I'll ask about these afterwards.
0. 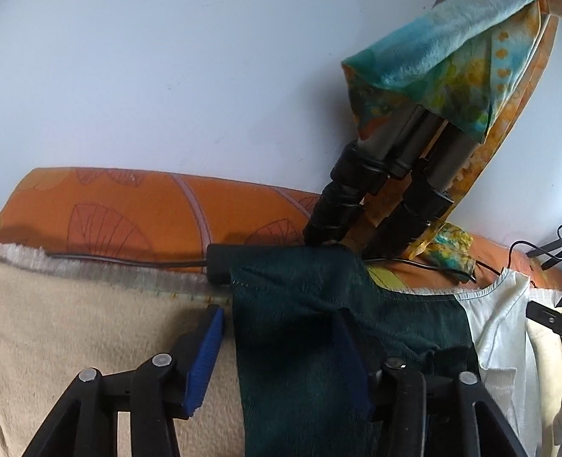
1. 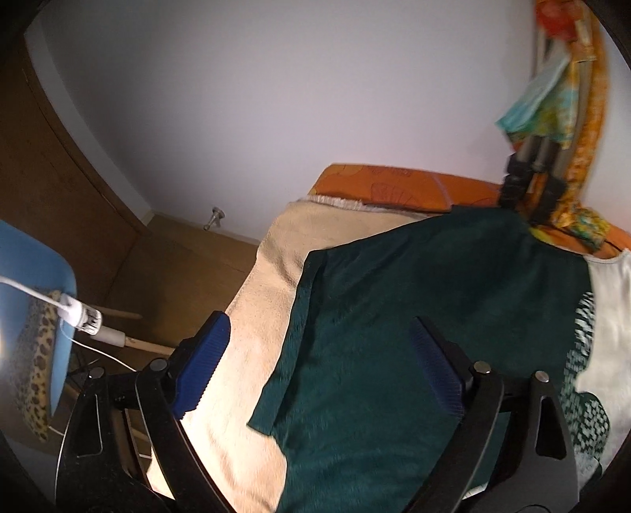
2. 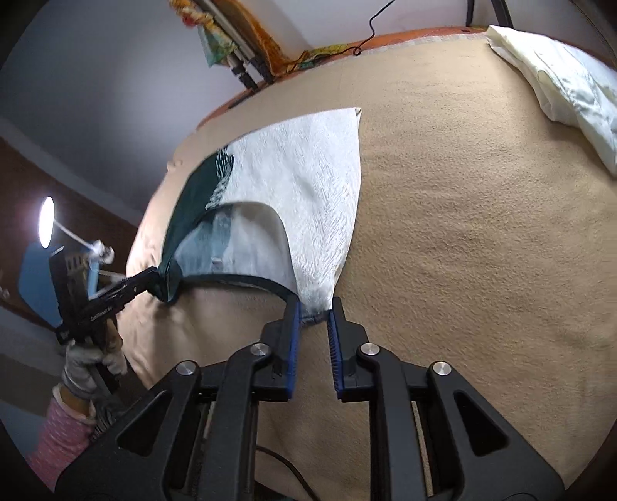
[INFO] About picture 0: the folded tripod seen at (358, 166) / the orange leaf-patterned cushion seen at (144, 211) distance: 13.2 cm
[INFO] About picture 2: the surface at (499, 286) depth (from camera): 11.5 cm
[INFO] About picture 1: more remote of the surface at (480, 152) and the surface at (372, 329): The surface at (480, 152)
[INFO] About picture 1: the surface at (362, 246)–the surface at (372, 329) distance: 8.0 cm
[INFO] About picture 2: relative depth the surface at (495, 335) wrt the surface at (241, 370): 4.2 cm
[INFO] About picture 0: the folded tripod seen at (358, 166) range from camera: 12.9 cm
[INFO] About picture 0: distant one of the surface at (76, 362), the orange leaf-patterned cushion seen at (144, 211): The orange leaf-patterned cushion seen at (144, 211)
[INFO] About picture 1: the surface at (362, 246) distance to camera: 22.2 cm
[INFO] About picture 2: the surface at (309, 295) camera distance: 15.3 cm
